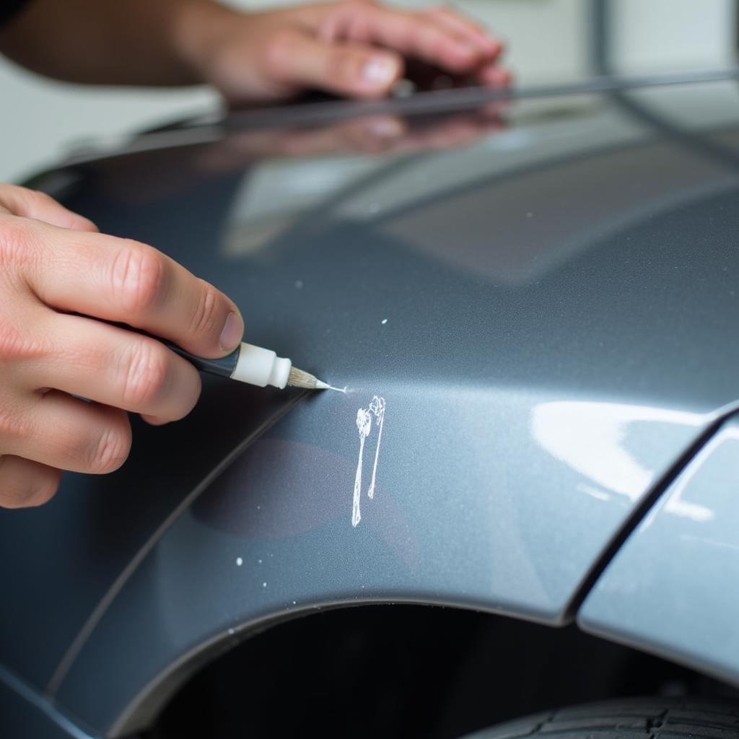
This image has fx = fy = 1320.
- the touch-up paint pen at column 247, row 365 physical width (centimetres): 1
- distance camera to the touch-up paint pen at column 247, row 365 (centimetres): 34
